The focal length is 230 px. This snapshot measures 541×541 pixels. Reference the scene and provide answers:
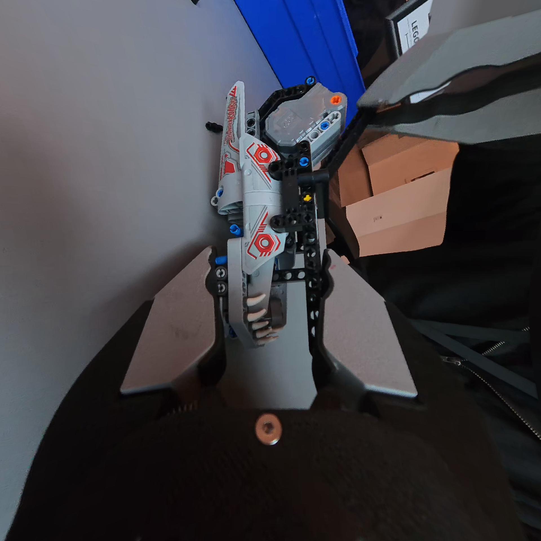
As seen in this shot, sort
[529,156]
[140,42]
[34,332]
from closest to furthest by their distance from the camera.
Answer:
[34,332] → [140,42] → [529,156]

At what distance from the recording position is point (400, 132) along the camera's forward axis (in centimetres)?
14.0

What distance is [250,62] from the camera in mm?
273

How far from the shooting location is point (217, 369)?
0.242ft

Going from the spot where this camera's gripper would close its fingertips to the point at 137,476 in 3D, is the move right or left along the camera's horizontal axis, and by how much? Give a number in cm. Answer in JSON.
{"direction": "left", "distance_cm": 2.5}

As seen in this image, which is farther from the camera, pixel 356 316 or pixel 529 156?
pixel 529 156

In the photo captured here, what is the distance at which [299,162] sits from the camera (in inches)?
4.85

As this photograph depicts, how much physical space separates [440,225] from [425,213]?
0.774 feet

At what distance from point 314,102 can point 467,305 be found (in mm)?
346

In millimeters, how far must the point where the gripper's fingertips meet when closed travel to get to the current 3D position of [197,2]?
247

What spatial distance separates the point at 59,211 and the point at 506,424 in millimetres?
456

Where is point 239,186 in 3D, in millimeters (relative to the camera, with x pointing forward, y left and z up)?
(134, 19, 50)

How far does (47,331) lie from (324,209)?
0.463 feet

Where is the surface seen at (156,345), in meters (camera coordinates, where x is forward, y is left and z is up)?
(0.072, 0.036, -0.024)

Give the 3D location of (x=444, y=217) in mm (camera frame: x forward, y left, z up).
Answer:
(2438, -1872, 564)

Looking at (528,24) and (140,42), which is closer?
(528,24)

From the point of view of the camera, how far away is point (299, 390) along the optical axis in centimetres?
20.0

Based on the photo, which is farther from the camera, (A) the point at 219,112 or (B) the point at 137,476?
(A) the point at 219,112

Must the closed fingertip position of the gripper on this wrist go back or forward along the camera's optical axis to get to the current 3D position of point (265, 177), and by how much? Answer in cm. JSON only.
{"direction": "back", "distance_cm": 2.5}

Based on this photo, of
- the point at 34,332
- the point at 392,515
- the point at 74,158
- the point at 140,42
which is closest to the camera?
the point at 392,515

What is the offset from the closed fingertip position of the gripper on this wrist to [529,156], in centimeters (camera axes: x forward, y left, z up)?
(13.8, -33.0, 13.0)

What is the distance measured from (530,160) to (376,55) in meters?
0.973

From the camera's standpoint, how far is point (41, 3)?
0.339 ft

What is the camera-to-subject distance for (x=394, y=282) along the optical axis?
388 millimetres

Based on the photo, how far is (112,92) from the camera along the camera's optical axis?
0.121m

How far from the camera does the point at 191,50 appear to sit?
18.6cm

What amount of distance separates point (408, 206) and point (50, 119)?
323.1 cm
